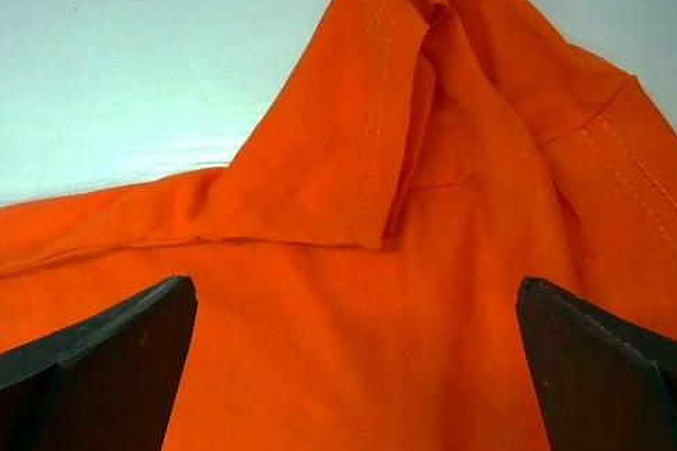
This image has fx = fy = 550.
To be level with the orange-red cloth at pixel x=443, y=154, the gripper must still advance 9.2 centimeters.
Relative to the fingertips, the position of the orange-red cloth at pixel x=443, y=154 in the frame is higher.
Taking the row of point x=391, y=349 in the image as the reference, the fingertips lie above it.
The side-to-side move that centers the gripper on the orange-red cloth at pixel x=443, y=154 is 3.8 centimeters right.
